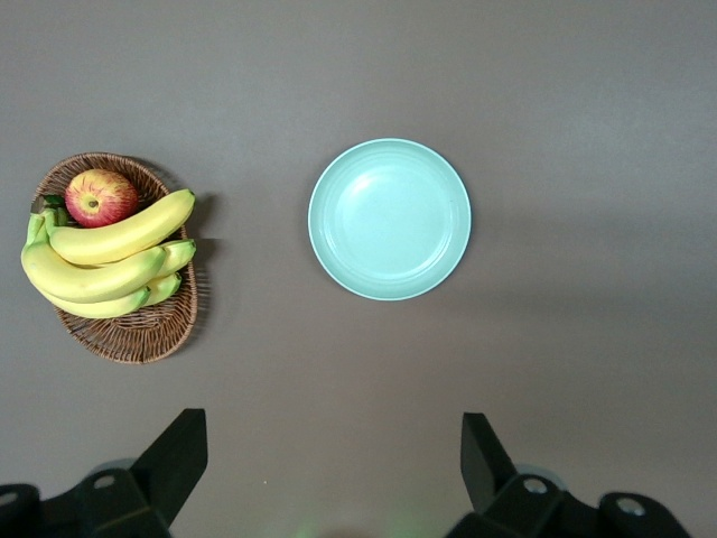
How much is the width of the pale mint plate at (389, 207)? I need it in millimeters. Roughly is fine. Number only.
199
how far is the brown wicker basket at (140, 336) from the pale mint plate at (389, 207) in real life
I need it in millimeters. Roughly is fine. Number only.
388
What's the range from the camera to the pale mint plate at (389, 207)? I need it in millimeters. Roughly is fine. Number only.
546
